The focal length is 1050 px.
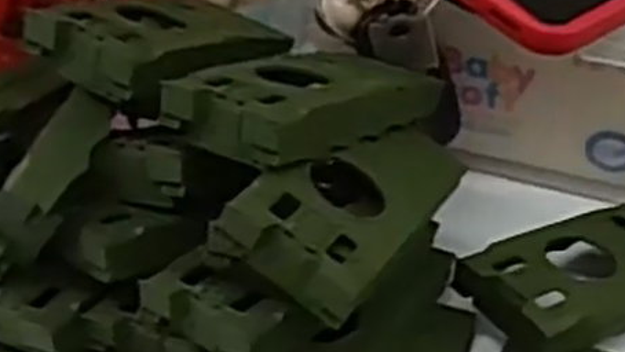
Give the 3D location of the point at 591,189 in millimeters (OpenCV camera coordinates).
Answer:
(116, 5, 435)

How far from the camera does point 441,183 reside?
35.9 centimetres

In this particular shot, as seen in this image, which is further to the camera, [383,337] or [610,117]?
[610,117]

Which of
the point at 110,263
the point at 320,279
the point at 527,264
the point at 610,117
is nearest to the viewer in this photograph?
the point at 320,279

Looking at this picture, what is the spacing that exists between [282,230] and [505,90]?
0.16 meters

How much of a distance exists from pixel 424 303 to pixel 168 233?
9.4 cm

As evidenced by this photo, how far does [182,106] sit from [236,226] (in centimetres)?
4.6

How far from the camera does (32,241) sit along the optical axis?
0.34 m

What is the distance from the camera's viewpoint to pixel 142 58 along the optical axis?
1.100ft

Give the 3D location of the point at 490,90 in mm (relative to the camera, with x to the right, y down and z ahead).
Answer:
(72, -35, 427)

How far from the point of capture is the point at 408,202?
33.1 centimetres

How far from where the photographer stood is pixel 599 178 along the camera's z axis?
0.43m

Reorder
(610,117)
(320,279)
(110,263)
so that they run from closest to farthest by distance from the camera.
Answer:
1. (320,279)
2. (110,263)
3. (610,117)

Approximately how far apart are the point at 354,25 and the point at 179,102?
0.350 ft

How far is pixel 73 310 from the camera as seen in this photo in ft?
1.11

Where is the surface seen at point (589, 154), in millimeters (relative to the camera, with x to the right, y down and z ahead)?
(112, -9, 427)

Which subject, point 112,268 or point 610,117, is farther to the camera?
point 610,117

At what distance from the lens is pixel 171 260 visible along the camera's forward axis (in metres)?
0.33

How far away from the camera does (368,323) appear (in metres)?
0.34

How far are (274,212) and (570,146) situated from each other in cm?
17.6

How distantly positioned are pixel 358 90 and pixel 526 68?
0.10 meters

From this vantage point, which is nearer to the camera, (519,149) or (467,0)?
(467,0)

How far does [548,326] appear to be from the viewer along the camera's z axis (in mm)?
338
